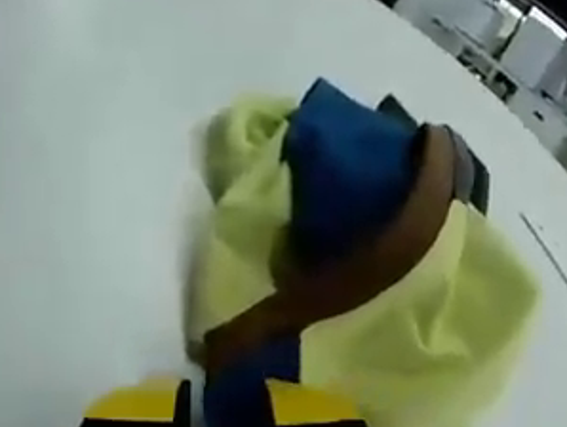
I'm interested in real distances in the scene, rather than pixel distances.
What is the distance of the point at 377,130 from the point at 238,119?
8.4 centimetres

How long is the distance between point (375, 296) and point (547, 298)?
0.982 feet

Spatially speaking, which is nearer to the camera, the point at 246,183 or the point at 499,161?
the point at 246,183

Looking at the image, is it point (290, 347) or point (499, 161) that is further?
point (499, 161)

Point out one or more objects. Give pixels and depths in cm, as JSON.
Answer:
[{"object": "garment", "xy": [368, 262], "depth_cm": 14.5}, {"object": "white table", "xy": [6, 128], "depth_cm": 17.8}]

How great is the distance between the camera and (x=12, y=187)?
157mm

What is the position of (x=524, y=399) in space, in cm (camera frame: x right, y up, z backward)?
(17.0, -12.5, -21.9)

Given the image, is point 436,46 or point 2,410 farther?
point 436,46

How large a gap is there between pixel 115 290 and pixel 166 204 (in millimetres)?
58

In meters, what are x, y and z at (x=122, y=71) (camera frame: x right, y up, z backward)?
(-0.114, 0.103, -0.262)

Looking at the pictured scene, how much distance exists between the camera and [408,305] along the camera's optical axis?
148mm

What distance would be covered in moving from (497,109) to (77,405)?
95.5cm

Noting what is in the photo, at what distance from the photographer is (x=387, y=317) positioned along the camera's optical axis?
0.147 m

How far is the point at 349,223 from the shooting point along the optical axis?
17.2 cm

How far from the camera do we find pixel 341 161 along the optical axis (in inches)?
7.56

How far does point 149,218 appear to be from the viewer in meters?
0.185

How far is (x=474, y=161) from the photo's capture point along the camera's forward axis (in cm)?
24.0

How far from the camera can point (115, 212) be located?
7.02 inches
